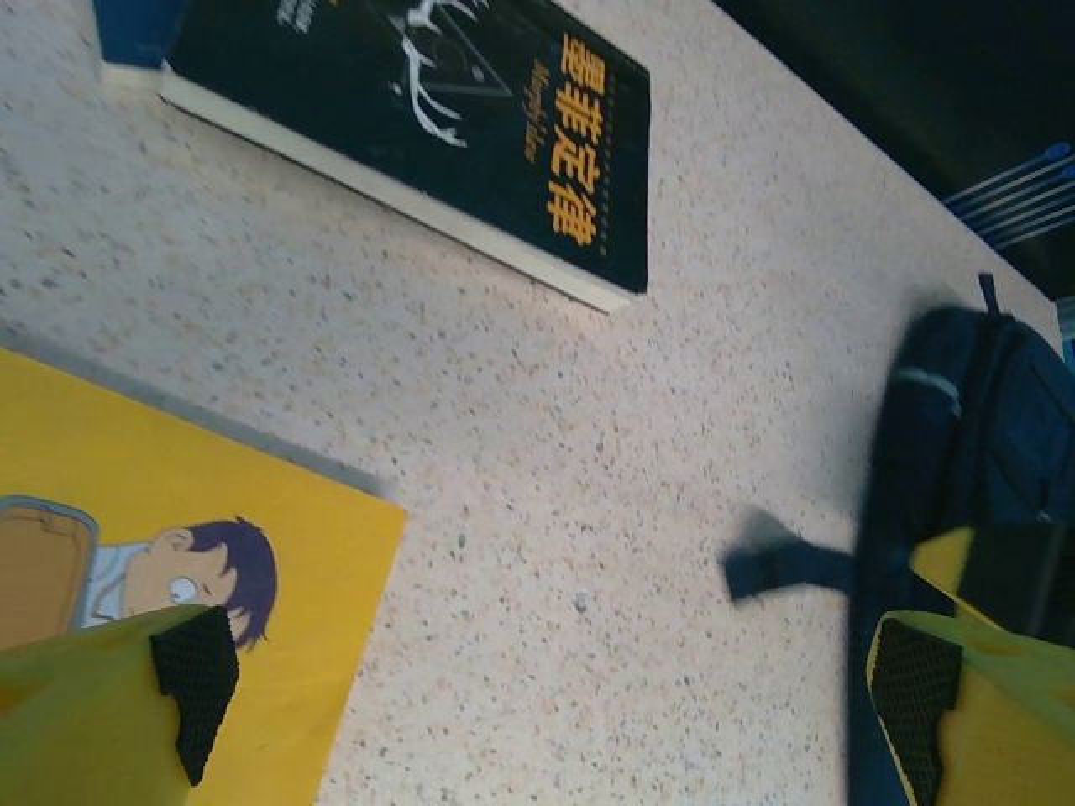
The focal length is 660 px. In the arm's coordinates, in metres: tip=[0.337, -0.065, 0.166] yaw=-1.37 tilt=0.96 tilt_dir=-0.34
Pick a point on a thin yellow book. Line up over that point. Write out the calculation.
Thin yellow book: pixel (167, 487)
Spot straight below the gripper: (283, 621)
Gap right in the picture ≈ -0.037 m
Gap up in the picture ≈ 0.037 m
Picture right, in the arm's axes = (cos(yaw), sin(yaw)) = (cos(-1.37), sin(-1.37)) = (0.199, -0.980)
Picture up, in the arm's axes = (-sin(yaw), cos(yaw)) = (0.980, 0.199)
Move = gap right × picture right + gap up × picture up = -0.037 × (0.199, -0.980) + 0.037 × (0.980, 0.199) = (0.029, 0.044) m
New position = tip + move = (0.337, -0.065) + (0.029, 0.044) = (0.366, -0.021) m
Length of the move = √(0.029² + 0.044²) = 0.053 m
Lined up before moving (within 0.02 m)? 0.053 ≥ 0.02, so no
